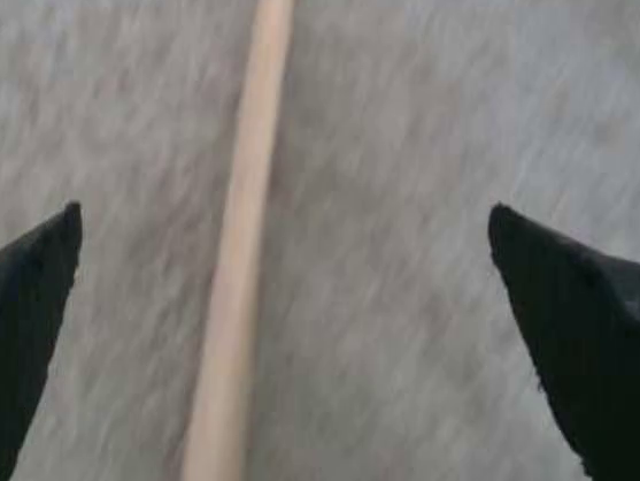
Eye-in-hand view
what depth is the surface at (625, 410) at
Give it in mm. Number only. 97
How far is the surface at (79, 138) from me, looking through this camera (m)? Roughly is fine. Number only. 0.20
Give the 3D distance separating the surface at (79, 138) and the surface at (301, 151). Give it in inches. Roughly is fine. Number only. 3
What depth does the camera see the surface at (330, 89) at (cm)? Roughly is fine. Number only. 23
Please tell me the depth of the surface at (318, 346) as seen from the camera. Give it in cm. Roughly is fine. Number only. 18
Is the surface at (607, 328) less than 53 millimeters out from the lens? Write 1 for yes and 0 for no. 0
